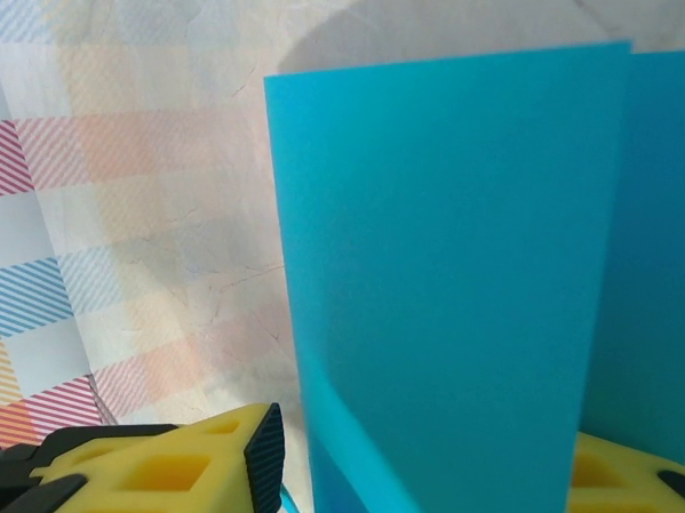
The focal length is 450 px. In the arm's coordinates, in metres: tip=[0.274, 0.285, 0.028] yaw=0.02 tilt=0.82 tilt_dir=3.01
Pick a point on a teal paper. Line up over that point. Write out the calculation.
Teal paper: at (667, 291)
Where the gripper would land: (424, 388)
Gap right in the image ~ 0.042 m
Gap up in the image ~ 0.038 m
Image right, in the arm's axes = (cos(yaw), sin(yaw)) = (cos(0.02), sin(0.02)) = (1.000, 0.020)
Image up, in the arm's axes = (-sin(yaw), cos(yaw)) = (-0.020, 1.000)
Move = gap right * image right + gap up * image up = 0.042 * (1.000, 0.020) + 0.038 * (-0.020, 1.000) = (0.041, 0.039) m
Target = tip + move = (0.274, 0.285) + (0.041, 0.039) = (0.315, 0.324) m
Length of the move = sqrt(0.041**2 + 0.039**2) = 0.057 m
Lined up already (within 0.02 m)? 0.057 >= 0.02, so no
